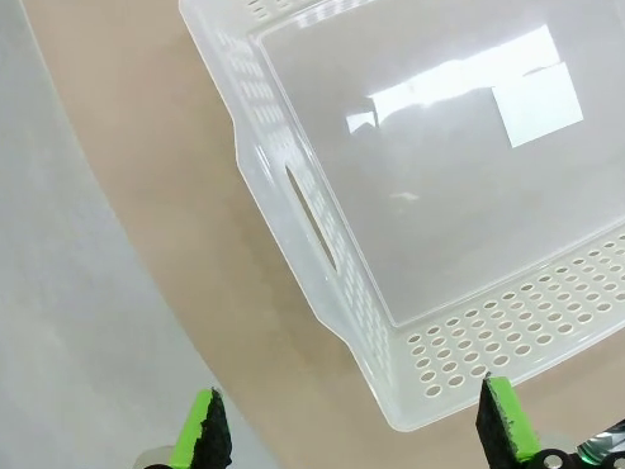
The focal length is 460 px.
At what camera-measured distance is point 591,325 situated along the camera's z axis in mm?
189

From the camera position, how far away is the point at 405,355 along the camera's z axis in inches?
9.58

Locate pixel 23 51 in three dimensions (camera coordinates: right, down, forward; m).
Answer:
(-0.813, -0.519, 1.038)

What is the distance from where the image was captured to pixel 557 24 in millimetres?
216

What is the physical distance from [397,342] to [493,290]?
0.065m

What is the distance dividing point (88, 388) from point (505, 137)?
1.457 metres

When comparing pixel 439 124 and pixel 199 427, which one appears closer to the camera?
pixel 199 427

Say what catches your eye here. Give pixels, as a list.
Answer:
- basket (315, 217)

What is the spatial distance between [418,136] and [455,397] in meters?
0.135

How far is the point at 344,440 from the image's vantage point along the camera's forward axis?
29.2 cm

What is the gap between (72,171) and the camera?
1.126 m

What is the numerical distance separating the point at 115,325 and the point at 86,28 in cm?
116.6

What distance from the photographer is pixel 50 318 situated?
124.3 cm

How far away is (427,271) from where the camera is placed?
257mm

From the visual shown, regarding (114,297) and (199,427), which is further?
(114,297)

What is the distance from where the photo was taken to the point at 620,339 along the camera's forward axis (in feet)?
0.871

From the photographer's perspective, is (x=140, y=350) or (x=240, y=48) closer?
(x=240, y=48)

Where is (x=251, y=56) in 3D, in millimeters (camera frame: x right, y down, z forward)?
(-31, -89, 218)
